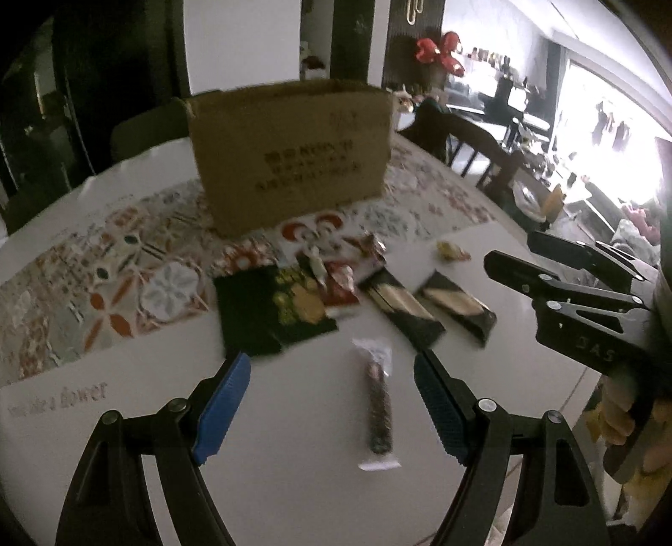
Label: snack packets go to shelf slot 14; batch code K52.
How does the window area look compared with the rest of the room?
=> The window area is overexposed and washed out, while much of the room is dim.
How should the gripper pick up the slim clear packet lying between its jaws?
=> Close the jaws gently across its narrow middle so that the contents aren't crushed.
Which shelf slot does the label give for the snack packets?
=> Slot 14
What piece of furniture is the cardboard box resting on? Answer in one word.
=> Table
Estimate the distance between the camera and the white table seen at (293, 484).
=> 5.5 in
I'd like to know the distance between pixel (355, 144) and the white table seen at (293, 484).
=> 13.2 in
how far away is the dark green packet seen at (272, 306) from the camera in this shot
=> 8.8 in
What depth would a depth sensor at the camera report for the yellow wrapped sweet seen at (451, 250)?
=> 10.8 in
